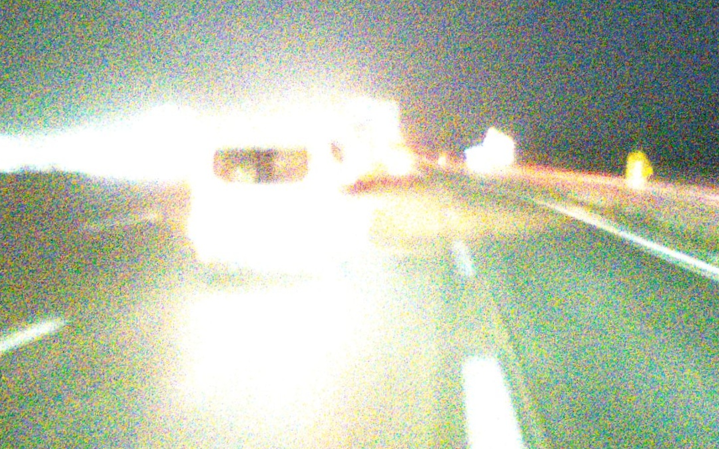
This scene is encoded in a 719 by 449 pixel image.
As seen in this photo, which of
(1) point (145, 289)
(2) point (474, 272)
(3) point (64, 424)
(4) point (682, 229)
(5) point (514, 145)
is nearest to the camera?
(3) point (64, 424)

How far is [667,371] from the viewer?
788 centimetres

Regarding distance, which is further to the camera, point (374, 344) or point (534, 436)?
point (374, 344)

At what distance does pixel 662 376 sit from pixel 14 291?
7.69 metres

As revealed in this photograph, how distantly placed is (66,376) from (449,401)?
275cm

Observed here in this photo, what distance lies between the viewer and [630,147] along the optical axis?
26.7 metres

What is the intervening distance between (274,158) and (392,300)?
1916 millimetres

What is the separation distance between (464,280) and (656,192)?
1388 cm

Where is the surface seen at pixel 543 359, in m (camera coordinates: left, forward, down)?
(-1.42, 8.33, 1.00)

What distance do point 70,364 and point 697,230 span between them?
1554 centimetres

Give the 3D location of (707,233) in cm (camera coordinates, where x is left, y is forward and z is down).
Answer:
(-608, 1842, 17)

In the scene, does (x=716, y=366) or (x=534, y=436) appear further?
(x=716, y=366)

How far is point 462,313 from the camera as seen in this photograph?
10.6 m

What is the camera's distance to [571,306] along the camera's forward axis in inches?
436

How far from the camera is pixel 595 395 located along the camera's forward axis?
23.0ft

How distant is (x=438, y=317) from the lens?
35.0 ft

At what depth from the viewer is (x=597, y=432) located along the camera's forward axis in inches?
239

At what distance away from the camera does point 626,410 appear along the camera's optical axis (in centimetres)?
674

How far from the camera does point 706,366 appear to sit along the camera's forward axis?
26.5ft

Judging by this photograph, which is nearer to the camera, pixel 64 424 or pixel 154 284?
pixel 64 424

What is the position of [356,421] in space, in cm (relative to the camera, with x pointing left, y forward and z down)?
(1, 651, 111)

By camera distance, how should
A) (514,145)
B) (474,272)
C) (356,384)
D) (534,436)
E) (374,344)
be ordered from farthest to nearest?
(514,145) → (474,272) → (374,344) → (356,384) → (534,436)

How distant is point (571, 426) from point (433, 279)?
24.3 feet
